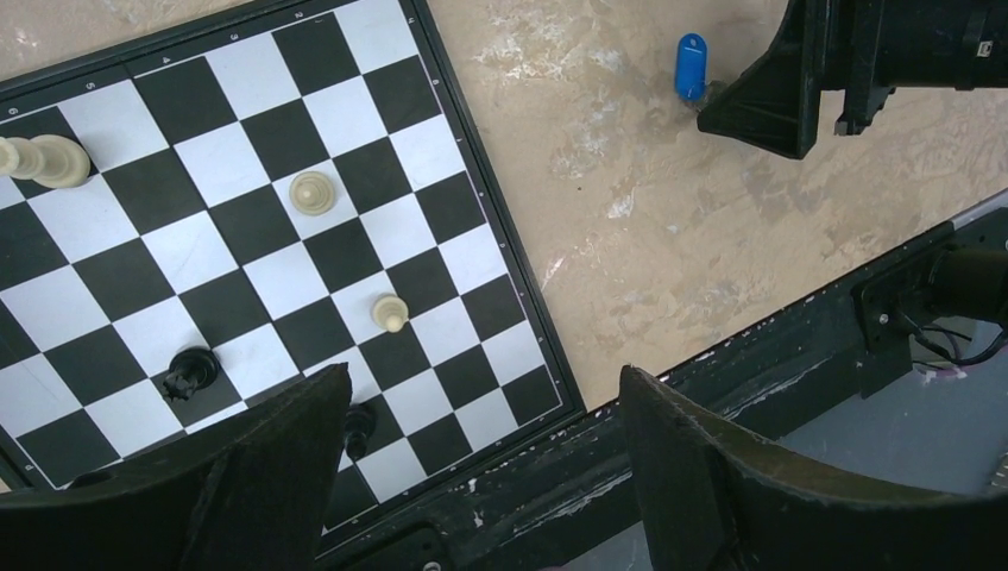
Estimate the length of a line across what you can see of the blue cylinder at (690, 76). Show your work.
Real size ≈ 4.7 cm
Opposite edges: (689, 100), (692, 34)
Size in the image = sqrt((692 - 689)^2 + (100 - 34)^2) = 66 px
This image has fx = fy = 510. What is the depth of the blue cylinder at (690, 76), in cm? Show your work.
Distance from the camera = focal length * real size / size in the image = 510 * 4.7 / 66 = 36.3 cm
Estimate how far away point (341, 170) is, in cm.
29.6
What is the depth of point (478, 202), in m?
0.32
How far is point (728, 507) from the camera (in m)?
0.08
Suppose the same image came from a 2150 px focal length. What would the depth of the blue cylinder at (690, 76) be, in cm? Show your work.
Distance from the camera = focal length * real size / size in the image = 2150 * 4.7 / 66 = 153.1 cm
